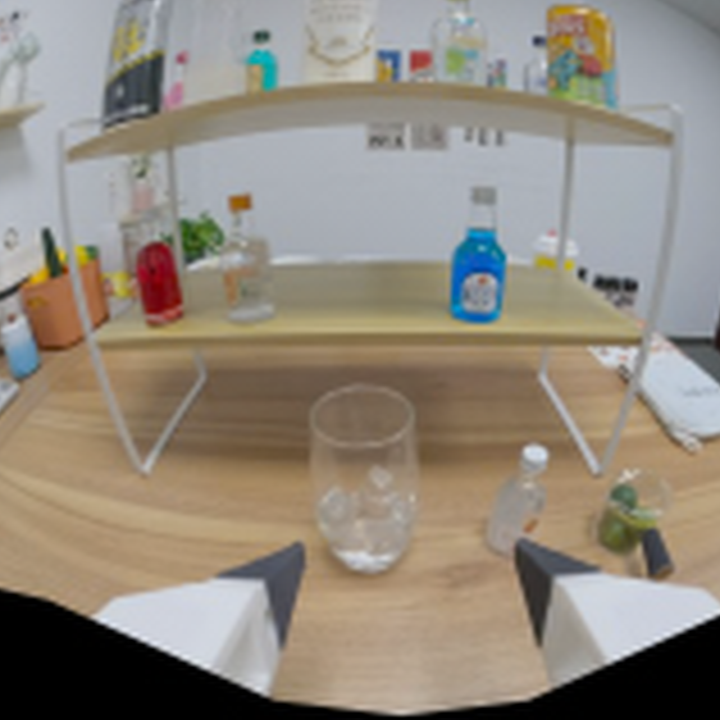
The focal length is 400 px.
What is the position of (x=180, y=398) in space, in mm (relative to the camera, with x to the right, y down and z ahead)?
(-244, 52, 499)

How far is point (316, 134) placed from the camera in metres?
1.795

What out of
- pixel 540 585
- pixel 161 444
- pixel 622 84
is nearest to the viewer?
pixel 540 585

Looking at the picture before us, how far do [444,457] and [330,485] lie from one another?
191 mm

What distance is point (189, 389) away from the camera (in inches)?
20.38

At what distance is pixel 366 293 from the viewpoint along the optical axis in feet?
1.153

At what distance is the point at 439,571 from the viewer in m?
0.271

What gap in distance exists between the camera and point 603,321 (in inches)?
11.42

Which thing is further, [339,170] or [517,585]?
[339,170]

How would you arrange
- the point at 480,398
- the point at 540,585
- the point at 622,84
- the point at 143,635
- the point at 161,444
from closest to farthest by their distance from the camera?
the point at 143,635, the point at 540,585, the point at 161,444, the point at 480,398, the point at 622,84

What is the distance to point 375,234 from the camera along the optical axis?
203.4 cm

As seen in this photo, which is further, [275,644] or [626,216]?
[626,216]

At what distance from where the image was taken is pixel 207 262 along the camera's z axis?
2.366 ft

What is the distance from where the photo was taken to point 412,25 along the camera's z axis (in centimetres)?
146.5

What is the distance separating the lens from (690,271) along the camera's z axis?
1.927 metres

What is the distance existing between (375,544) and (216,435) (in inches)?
10.18

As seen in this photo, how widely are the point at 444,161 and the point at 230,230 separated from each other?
1206 mm

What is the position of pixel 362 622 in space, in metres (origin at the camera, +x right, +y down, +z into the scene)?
(-0.003, 0.184, 0.237)

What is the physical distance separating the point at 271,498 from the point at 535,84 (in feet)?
1.498

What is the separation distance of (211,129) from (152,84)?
8.0 cm

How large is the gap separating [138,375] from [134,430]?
147mm

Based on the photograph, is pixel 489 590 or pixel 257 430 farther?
pixel 257 430

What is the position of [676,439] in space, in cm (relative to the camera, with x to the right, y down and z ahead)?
(37.7, 9.9, 36.0)
